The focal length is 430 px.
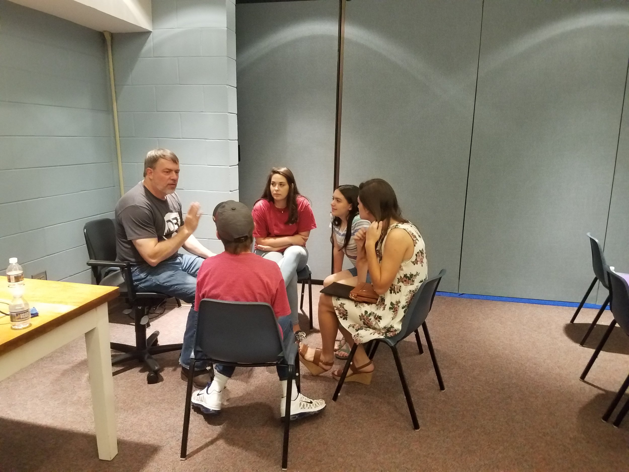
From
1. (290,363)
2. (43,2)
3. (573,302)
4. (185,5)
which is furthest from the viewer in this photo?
(573,302)

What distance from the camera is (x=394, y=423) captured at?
2.03m

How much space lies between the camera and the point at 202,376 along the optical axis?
2316 millimetres

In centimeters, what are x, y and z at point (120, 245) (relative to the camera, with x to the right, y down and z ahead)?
(-110, 6, 241)

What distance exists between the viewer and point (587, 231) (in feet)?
11.4

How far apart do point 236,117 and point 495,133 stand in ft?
6.83

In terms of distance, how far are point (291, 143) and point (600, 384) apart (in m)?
2.81

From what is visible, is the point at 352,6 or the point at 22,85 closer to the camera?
the point at 22,85

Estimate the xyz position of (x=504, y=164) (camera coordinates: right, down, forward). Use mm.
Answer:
(1556, -585, 3490)

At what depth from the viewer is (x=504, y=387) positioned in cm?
234

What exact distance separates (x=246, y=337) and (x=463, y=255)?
8.48ft

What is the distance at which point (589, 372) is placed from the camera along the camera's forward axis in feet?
8.25

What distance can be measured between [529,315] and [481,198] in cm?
100

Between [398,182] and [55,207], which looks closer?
[55,207]

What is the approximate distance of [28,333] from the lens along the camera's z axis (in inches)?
51.9

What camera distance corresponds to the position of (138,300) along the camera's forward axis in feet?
7.72

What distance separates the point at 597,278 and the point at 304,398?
2.30 m

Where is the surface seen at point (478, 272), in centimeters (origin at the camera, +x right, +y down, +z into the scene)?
(142, 31, 370)

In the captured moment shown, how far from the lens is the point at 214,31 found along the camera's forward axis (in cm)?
301

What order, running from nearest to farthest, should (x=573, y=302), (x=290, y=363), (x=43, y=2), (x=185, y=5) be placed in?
(x=290, y=363) → (x=43, y=2) → (x=185, y=5) → (x=573, y=302)

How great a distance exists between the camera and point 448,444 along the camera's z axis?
6.21 feet

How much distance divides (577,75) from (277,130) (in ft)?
7.89
